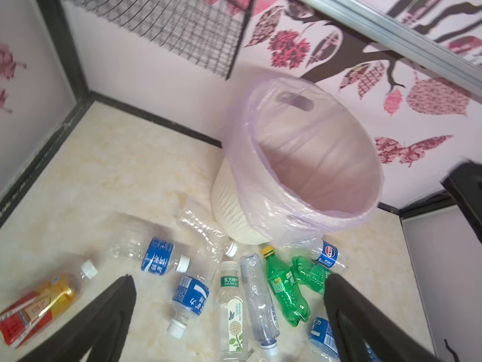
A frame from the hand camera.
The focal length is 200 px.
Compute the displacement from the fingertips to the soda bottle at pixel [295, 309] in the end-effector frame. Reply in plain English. The move is 15.3 centimetres to the right, 36.4 centimetres down and 20.7 centimetres forward.
